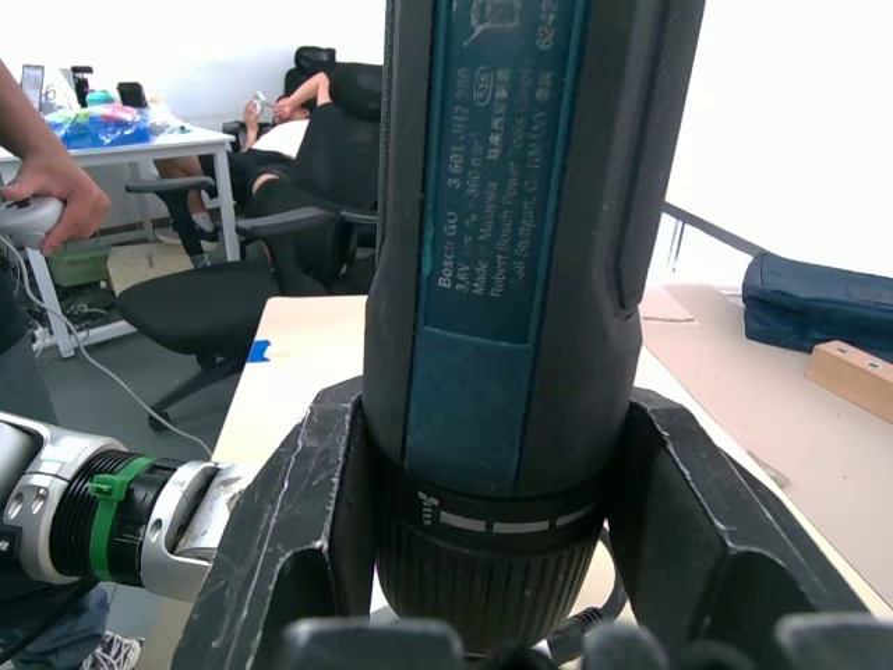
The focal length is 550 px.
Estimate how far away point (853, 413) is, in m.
0.464
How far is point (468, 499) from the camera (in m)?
0.070
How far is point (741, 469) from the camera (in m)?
0.065
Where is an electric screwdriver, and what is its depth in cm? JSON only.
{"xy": [535, 112], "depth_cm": 5.6}
